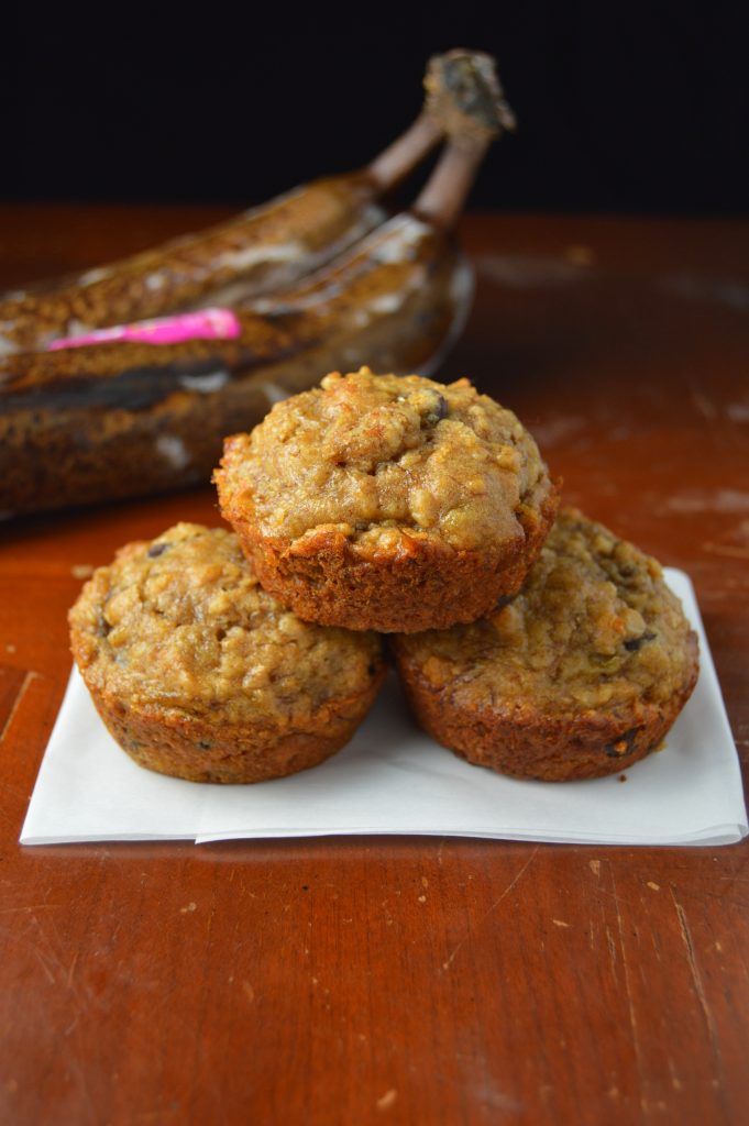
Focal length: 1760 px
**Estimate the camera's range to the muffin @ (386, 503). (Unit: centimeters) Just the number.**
36.4

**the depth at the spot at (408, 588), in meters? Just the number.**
0.366

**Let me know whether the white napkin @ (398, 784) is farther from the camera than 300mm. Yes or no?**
Yes

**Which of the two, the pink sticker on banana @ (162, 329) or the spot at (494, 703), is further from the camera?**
pink sticker on banana @ (162, 329)

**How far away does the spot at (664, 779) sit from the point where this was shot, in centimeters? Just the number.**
39.4

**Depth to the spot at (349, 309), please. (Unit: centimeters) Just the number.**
53.9

